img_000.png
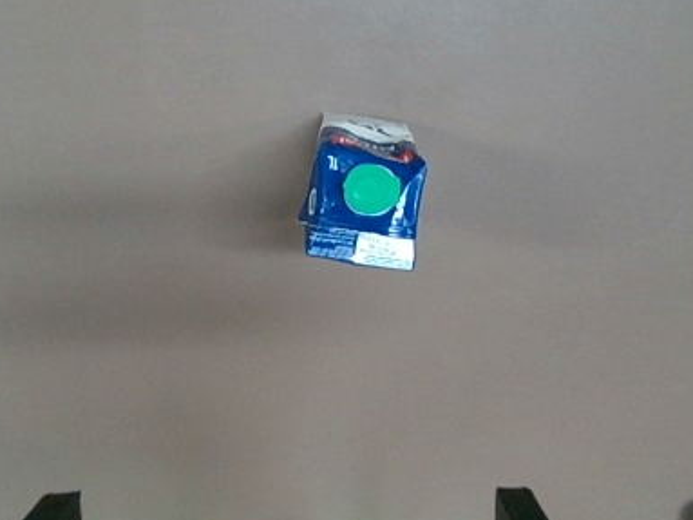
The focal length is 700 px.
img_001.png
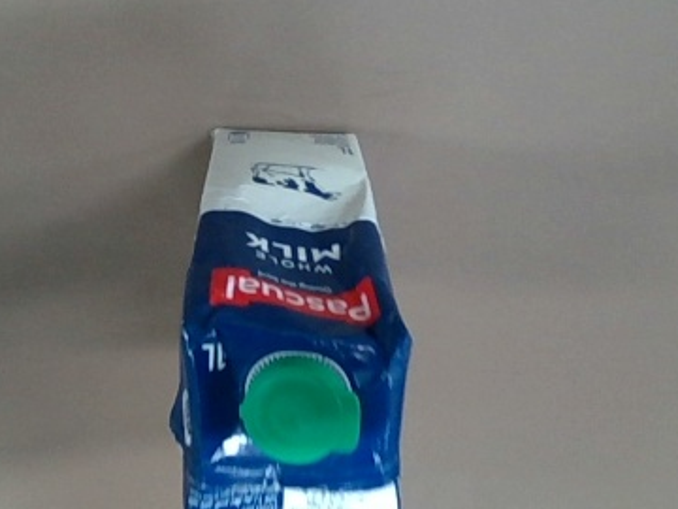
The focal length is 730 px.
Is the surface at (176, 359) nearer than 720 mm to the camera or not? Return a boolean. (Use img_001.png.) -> true
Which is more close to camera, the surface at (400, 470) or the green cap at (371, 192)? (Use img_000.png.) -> Closer: the green cap at (371, 192)
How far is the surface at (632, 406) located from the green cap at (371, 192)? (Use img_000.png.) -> Best guess: 429 mm.
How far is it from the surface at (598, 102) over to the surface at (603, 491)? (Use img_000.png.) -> They're about 399 mm apart.
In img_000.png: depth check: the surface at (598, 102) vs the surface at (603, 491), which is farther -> Farther: the surface at (603, 491)
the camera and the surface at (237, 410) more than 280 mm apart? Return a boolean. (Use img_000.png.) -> true
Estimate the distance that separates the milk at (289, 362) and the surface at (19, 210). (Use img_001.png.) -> About 238 mm.
